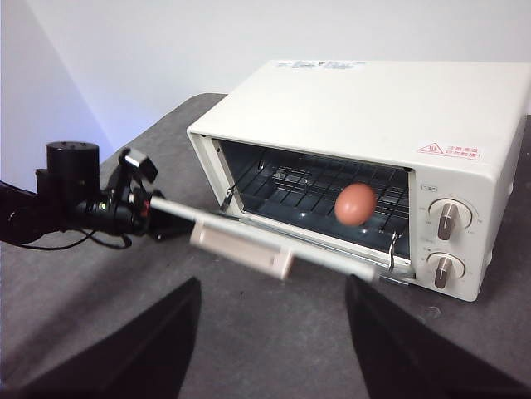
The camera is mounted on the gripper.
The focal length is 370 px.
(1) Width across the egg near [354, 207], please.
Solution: About 48 millimeters, judging by the image.
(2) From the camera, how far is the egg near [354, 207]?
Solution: I'd estimate 439 millimeters.
